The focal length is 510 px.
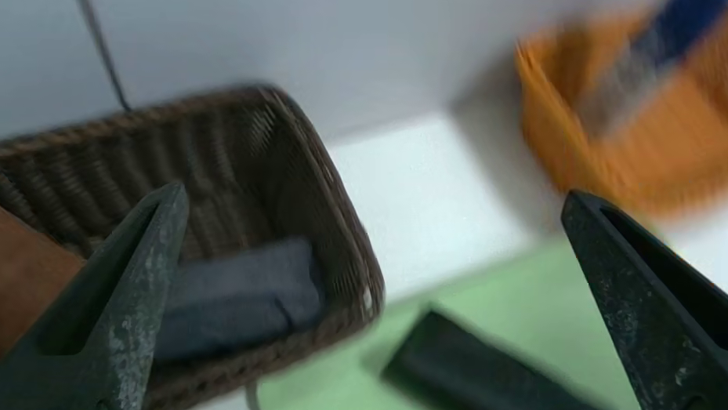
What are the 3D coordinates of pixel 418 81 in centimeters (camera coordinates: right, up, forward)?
(4.8, 11.0, 46.1)

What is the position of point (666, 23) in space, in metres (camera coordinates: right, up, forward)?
(0.233, 0.140, 0.403)

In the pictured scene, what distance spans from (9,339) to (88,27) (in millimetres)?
189

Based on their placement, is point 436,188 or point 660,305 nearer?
point 660,305

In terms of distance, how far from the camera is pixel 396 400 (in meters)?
0.371

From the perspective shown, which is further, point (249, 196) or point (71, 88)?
point (249, 196)

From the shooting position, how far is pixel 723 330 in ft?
0.267

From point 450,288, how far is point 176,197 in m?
0.339

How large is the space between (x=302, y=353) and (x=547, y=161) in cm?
31.7

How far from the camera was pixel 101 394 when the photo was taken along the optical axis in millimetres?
71

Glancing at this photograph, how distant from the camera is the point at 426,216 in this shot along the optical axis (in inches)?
18.13

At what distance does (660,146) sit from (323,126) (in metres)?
0.344

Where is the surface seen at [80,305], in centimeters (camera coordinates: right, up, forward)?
(-4.6, -1.6, 7.9)

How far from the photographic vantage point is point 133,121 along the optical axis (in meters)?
0.335

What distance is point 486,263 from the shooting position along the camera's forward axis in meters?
0.442

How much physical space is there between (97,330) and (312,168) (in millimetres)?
266

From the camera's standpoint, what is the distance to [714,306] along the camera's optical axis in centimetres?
8.5

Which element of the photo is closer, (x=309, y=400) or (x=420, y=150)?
(x=309, y=400)

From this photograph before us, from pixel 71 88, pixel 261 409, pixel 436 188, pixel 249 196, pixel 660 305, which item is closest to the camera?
pixel 660 305

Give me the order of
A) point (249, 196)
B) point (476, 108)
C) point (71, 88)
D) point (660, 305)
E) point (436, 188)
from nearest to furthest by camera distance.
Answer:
point (660, 305) → point (71, 88) → point (249, 196) → point (436, 188) → point (476, 108)

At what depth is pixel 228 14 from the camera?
312 millimetres

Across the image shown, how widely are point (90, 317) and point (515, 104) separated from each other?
52.1cm

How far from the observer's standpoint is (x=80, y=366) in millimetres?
68
